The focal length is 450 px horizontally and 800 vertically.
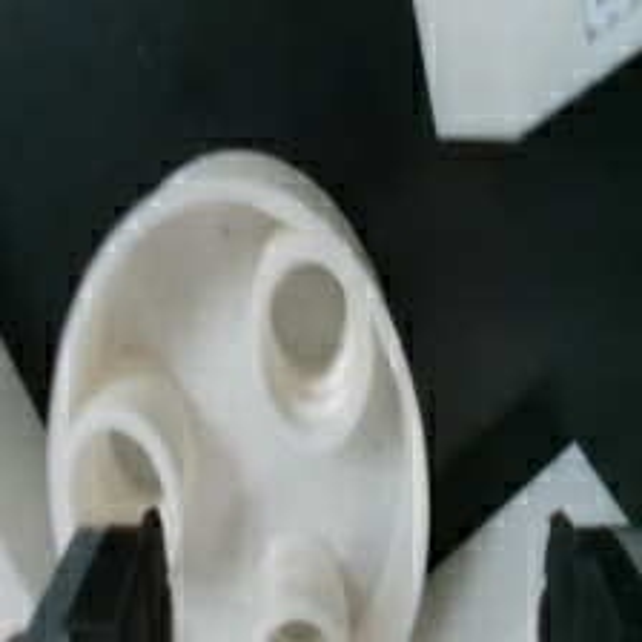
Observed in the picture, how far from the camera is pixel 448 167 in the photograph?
0.136 metres

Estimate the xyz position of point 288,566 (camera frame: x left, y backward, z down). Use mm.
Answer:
(12, -145, 45)

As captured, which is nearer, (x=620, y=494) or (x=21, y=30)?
(x=21, y=30)

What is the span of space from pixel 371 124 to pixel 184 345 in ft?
0.225

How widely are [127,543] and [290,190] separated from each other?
2.43 inches

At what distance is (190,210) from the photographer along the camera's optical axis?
0.132 metres

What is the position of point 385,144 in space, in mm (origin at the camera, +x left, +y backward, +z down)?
(-18, -134, -29)

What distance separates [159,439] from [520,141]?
0.117 metres

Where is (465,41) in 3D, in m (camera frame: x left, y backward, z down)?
(-0.033, -0.108, -0.037)

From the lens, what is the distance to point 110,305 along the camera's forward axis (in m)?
0.134

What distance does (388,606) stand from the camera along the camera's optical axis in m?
0.142

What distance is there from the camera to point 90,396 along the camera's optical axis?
0.127m

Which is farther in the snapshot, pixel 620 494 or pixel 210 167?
pixel 620 494

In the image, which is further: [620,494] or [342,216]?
[620,494]

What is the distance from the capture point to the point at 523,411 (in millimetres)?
152

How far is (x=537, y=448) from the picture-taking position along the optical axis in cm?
15.5

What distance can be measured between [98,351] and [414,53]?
0.104 metres

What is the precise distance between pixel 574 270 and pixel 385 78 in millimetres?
70

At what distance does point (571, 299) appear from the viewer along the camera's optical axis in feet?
0.478

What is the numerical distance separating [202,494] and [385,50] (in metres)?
0.098

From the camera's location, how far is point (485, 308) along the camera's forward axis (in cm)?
14.5
